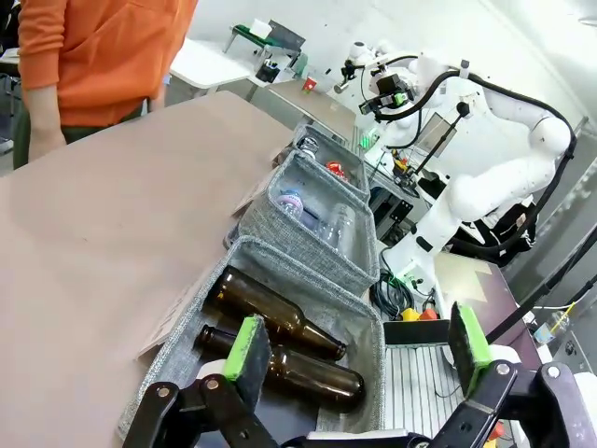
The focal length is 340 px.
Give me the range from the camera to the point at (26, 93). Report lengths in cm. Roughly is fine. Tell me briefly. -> Around 39 cm.
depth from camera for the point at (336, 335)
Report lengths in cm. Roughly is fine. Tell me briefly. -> Maybe 46 cm.
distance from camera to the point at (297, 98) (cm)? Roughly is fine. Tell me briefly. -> 194 cm or so.
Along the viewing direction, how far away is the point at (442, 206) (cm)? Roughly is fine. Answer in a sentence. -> It's 94 cm away.
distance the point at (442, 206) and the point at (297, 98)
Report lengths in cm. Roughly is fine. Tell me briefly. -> Somewhere around 131 cm.
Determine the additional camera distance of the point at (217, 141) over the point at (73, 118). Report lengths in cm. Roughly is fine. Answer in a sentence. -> I'd say 26 cm.
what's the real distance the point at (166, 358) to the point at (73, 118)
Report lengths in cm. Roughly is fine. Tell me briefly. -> Best guess: 50 cm.
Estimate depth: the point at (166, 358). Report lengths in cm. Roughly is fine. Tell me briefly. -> Somewhere near 25 cm.
